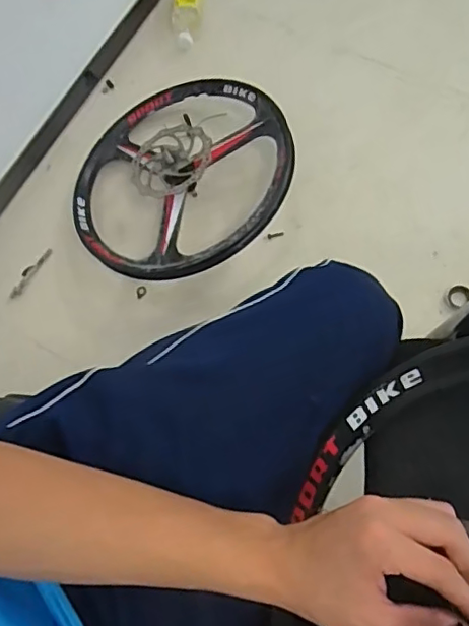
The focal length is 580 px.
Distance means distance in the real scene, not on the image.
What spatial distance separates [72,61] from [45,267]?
0.400 metres

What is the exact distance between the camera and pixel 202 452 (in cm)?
44.5

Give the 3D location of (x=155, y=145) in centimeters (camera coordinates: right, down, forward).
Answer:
(-13.9, -30.0, 105.8)

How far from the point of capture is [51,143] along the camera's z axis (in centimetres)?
117.9

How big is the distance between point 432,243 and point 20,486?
32.87 inches

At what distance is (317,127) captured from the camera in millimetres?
1120

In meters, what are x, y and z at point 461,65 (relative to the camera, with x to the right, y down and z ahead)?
(0.440, -0.479, 1.098)

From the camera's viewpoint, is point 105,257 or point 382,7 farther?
point 382,7

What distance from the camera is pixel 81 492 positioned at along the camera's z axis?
0.356 meters

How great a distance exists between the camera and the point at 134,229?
1.090 meters

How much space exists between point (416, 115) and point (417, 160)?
0.308 ft

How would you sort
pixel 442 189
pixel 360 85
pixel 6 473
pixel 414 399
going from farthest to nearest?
pixel 360 85, pixel 442 189, pixel 414 399, pixel 6 473

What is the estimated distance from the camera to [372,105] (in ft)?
3.648

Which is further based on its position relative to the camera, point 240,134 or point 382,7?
point 382,7

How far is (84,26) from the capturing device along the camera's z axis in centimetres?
113.0

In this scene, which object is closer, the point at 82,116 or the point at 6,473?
the point at 6,473

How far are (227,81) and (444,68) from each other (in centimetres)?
42.0

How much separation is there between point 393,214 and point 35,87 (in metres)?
0.698

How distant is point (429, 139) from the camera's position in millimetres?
1053

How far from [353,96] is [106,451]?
3.018 ft

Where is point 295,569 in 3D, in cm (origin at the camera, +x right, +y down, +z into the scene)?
(3.8, 15.4, 35.0)

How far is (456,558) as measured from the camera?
1.116 feet

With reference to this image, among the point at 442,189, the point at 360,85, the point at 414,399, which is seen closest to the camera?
the point at 414,399
